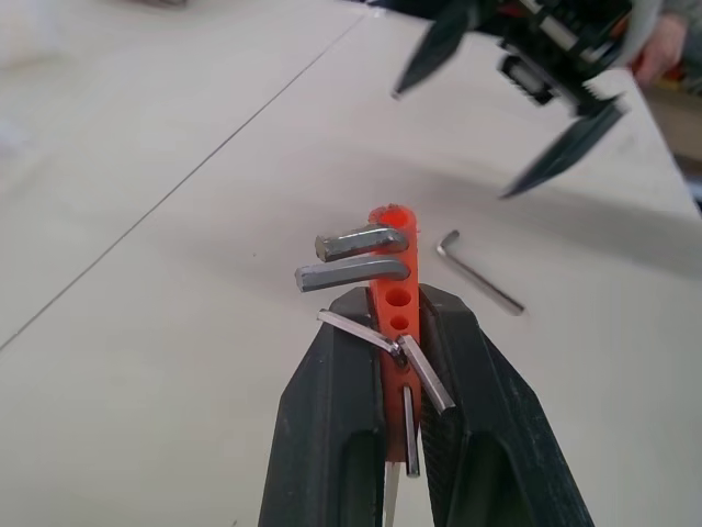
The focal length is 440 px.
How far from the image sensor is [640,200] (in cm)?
35.4

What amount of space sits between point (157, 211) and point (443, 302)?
0.762 feet

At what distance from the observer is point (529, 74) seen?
0.231 metres

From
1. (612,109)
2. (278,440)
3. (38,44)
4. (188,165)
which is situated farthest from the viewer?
(38,44)

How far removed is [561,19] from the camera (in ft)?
0.669

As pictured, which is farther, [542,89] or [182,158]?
[182,158]

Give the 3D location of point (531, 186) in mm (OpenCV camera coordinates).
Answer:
(88, -38, 212)

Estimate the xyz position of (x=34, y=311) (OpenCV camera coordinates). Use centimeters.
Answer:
(-15.2, 2.3, 20.6)

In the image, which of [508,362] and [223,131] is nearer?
[508,362]

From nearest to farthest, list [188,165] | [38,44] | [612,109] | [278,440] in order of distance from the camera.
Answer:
[278,440] → [612,109] → [188,165] → [38,44]

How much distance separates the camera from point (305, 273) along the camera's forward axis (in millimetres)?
72

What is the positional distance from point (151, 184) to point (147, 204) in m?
0.021

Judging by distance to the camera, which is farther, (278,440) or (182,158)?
(182,158)

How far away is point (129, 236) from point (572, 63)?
25.5 centimetres

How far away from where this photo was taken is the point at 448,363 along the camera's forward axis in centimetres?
6.8

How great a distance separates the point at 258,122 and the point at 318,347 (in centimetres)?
32.2

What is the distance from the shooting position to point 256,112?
37.2 cm

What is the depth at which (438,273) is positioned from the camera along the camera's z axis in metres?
0.257

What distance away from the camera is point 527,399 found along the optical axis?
6.4 cm

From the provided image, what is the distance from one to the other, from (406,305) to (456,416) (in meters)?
0.022

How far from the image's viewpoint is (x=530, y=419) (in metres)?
0.062

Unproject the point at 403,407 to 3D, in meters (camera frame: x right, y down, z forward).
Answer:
(0.009, 0.025, 0.074)
